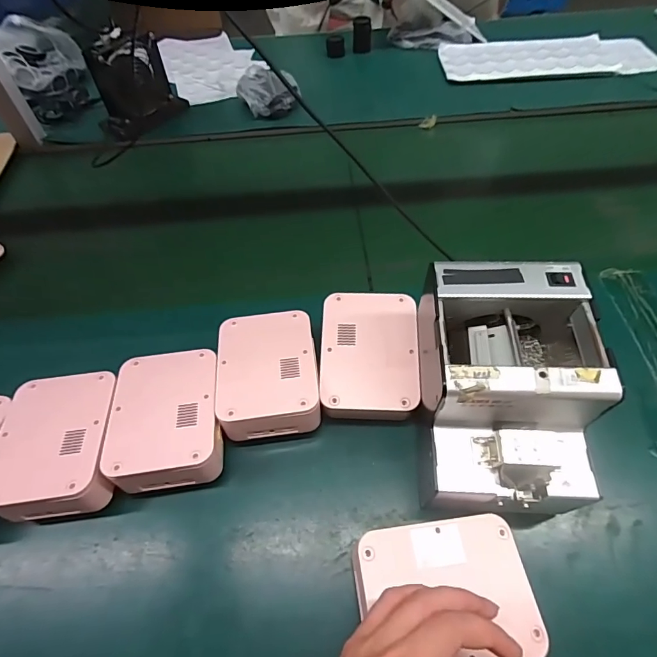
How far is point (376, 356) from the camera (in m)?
0.423
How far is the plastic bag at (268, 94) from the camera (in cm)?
81.5
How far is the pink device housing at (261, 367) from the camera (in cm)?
43.7
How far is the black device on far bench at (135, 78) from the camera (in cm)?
75.1
